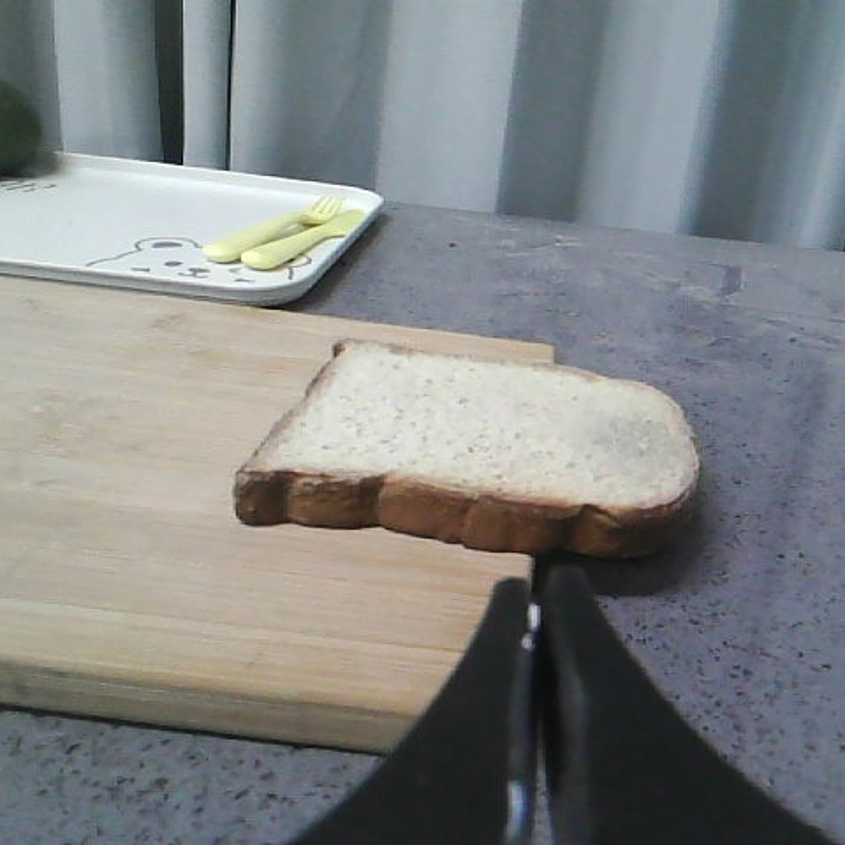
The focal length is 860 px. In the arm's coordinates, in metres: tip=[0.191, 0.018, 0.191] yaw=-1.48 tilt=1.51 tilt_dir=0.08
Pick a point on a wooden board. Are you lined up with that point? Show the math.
Wooden board: pixel (132, 509)
Going straight down, the gripper lands: below the picture
Gap right in the picture ≈ -0.117 m
Gap up in the picture ≈ 0.128 m
Picture right, in the arm's axes = (cos(yaw), sin(yaw)) = (cos(-1.48), sin(-1.48)) = (0.091, -0.996)
Picture up, in the arm's axes = (-sin(yaw), cos(yaw)) = (0.996, 0.091)
Move = gap right × picture right + gap up × picture up = -0.117 × (0.091, -0.996) + 0.128 × (0.996, 0.091) = (0.117, 0.128) m
Goal = tip + move = (0.191, 0.018) + (0.117, 0.128) = (0.308, 0.146) m
Length of the move = √(0.117² + 0.128²) = 0.173 m
Lined up (within 0.02 m)? 0.173 ≥ 0.02, so no
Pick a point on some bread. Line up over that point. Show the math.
Bread: pixel (484, 446)
Going straight down, the gripper lands: below the picture
Gap right in the picture ≈ -0.016 m
Gap up in the picture ≈ 0.156 m
Picture right, in the arm's axes = (cos(yaw), sin(yaw)) = (cos(-1.48), sin(-1.48)) = (0.091, -0.996)
Picture up, in the arm's axes = (-sin(yaw), cos(yaw)) = (0.996, 0.091)
Move = gap right × picture right + gap up × picture up = -0.016 × (0.091, -0.996) + 0.156 × (0.996, 0.091) = (0.154, 0.030) m
Goal = tip + move = (0.191, 0.018) + (0.154, 0.030) = (0.345, 0.048) m
Length of the move = √(0.154² + 0.030²) = 0.157 m
Already lined up (within 0.02 m)? 0.157 ≥ 0.02, so no
